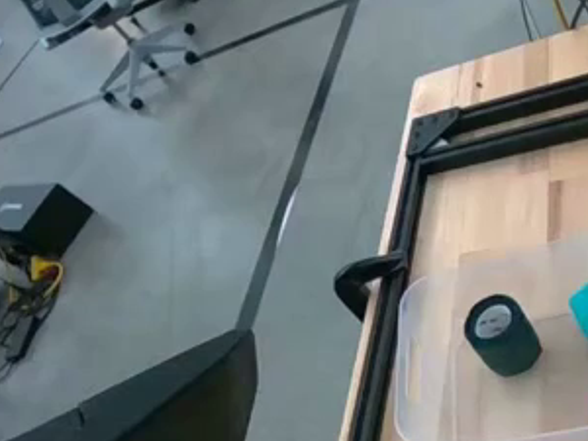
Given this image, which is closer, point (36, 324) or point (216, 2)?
point (36, 324)

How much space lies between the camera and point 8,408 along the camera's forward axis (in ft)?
8.40

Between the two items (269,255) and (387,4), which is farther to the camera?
(387,4)

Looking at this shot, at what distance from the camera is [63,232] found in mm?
3063

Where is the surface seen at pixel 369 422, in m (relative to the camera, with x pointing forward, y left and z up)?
(0.525, -0.064, -0.169)

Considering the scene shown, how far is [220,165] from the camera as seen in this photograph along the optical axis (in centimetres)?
277.2

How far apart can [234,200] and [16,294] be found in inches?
43.98

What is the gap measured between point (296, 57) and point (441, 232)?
2.46 m

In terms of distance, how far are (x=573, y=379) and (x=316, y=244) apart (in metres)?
1.67

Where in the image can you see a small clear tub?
(416, 396)

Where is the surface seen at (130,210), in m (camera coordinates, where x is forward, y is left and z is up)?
(2.974, 0.697, 0.040)

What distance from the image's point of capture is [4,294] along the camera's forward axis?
3067 mm

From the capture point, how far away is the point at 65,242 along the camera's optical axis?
3.06 meters

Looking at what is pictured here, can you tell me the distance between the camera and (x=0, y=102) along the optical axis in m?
4.98

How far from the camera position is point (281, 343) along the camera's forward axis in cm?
192.1

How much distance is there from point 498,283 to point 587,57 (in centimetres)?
29.5

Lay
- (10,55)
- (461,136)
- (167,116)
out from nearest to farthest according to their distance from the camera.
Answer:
(461,136) → (167,116) → (10,55)

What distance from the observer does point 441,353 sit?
52.5 cm
